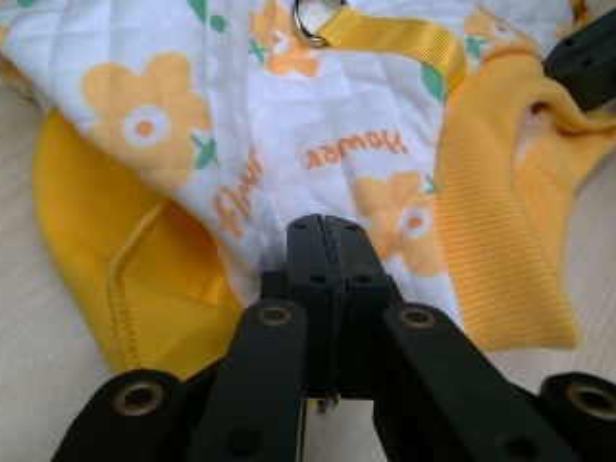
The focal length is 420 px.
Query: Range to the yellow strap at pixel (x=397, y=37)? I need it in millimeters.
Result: It's about 120 mm away.
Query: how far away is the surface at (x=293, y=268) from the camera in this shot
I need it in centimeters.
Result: 8.0 cm or so.
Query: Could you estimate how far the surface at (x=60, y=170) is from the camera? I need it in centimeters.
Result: It's roughly 9.1 cm from the lens.
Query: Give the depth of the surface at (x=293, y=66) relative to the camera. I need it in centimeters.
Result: Somewhere near 11.4 cm.
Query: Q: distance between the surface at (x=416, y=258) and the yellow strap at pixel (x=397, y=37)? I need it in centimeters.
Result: Close to 6.8 cm.
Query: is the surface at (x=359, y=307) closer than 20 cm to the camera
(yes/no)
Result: yes
